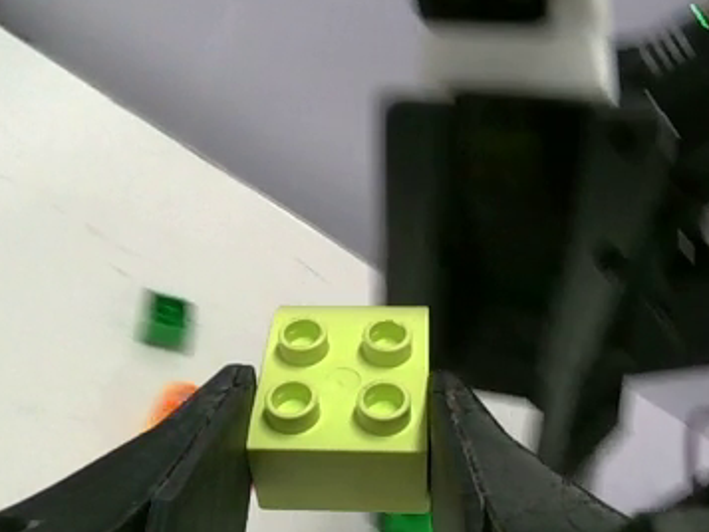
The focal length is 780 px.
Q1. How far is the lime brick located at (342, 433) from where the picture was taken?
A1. 13.3 cm

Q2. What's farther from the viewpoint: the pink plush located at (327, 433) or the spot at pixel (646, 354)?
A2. pink plush not found

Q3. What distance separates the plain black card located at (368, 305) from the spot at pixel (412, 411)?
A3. not in view

